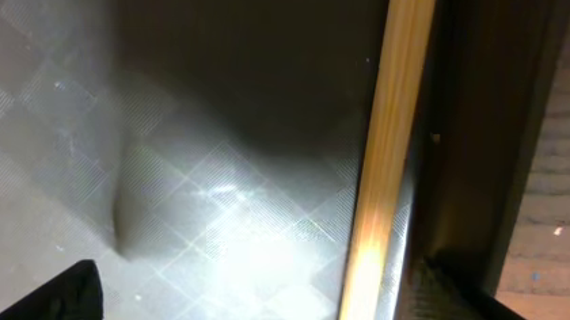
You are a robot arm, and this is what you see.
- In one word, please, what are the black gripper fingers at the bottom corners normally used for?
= Gripping
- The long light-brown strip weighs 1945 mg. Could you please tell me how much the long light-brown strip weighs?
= 1945 mg
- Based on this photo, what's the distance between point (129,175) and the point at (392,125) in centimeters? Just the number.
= 5.8
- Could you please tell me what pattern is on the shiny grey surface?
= It has a pattern of diamonds filled with fine lines.
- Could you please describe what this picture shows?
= It is a close-up of a shiny grey surface with a diamond pattern and a dark shadow, beside a long light-brown strip, a dark edge and a brownish surface on the right, with black gripper tips at the bottom corners.
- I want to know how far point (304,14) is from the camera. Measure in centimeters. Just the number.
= 8.4
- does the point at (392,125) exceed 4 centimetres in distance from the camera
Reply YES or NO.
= YES.
